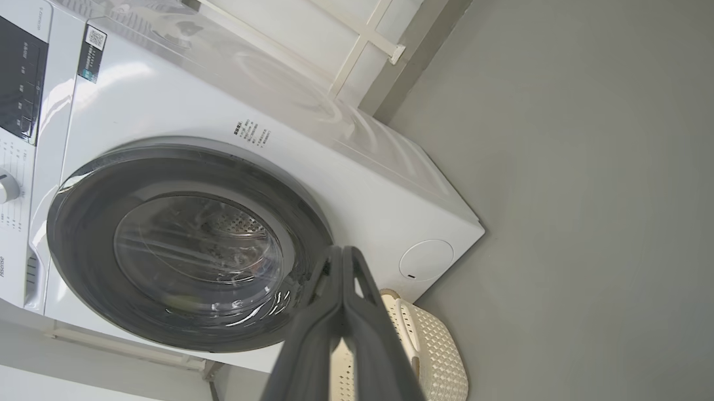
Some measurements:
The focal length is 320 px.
distance from camera to the surface at (270, 216) ... 45.5 centimetres.
the surface at (175, 192) z distance from camera ... 42.9 centimetres.
the surface at (690, 248) depth value ... 36.4 centimetres.
